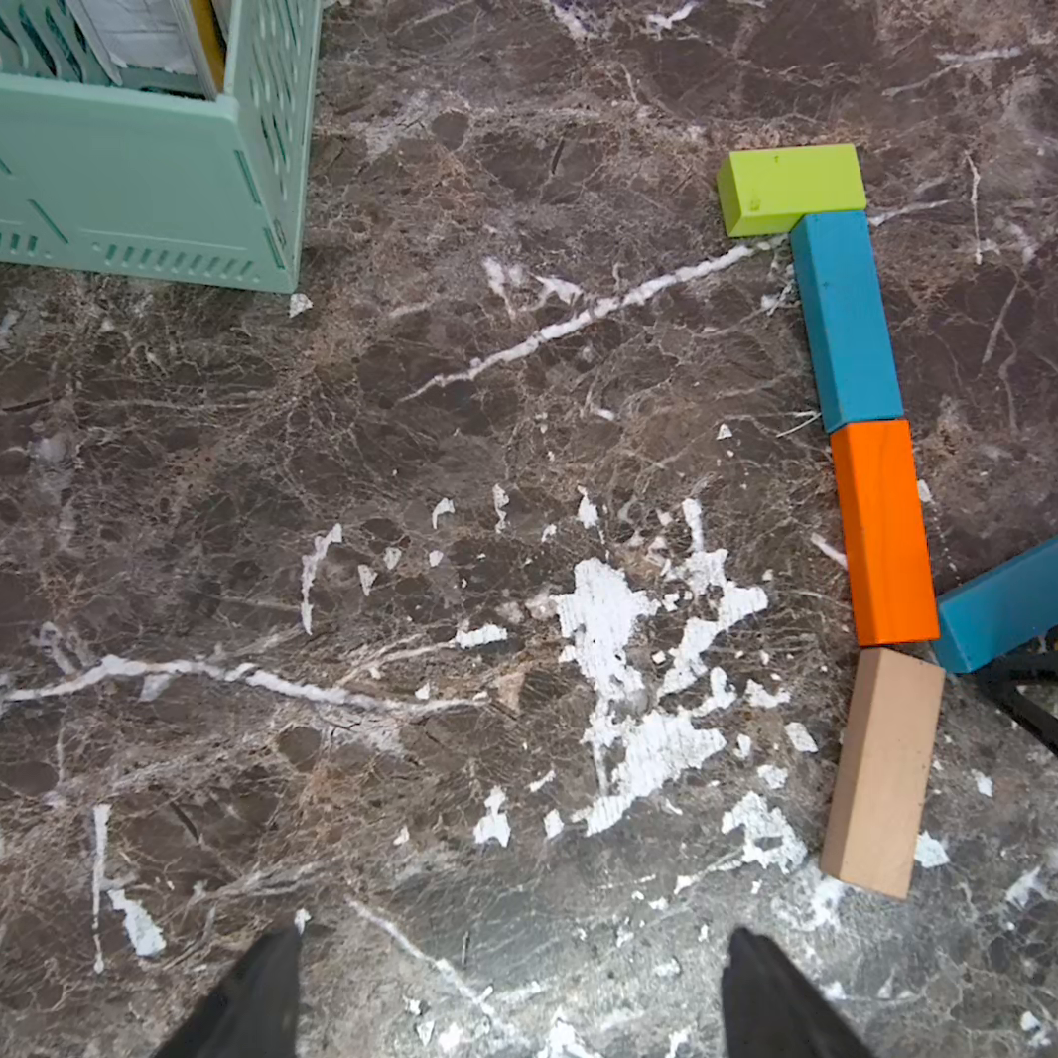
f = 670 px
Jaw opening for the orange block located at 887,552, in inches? 1.3 inches
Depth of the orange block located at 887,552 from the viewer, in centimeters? 28.0 centimeters
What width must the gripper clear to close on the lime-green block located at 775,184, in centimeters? 3.3 centimeters
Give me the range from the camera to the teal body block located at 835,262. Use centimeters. 29.2 centimeters
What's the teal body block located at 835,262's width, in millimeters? 34 millimeters
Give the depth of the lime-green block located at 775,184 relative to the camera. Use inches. 11.5 inches
